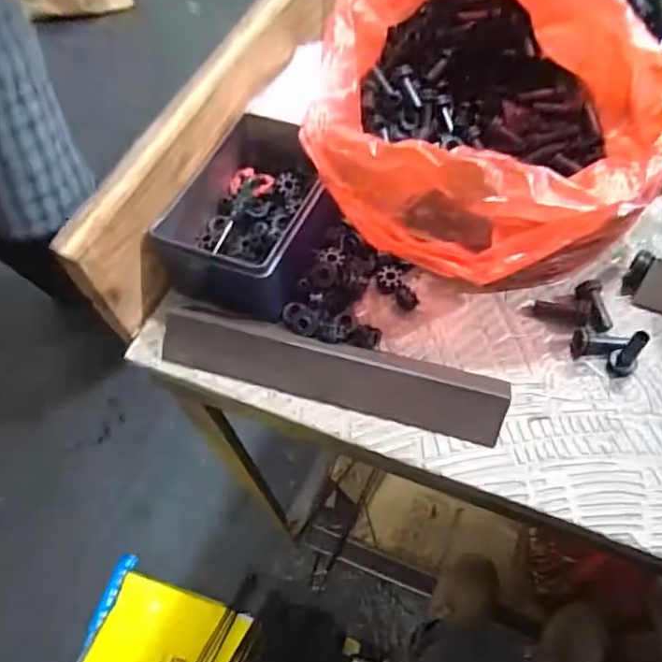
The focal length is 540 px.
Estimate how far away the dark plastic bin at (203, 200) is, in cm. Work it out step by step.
Edges: (296, 126), (193, 299)
Actual size ≈ 15.9 cm
Apparent size = √((296 - 193)² + (299 - 126)²) = 201 px
Depth = focal length × actual size / apparent size = 540 × 15.9 / 201 = 42.7 cm
